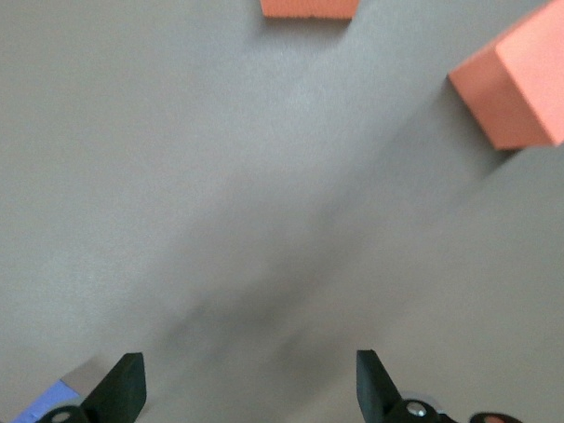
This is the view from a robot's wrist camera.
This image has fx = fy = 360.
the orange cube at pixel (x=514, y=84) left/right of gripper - Right.
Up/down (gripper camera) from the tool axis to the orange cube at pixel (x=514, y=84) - Up.
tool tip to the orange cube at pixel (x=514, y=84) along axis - 1.4 inches.
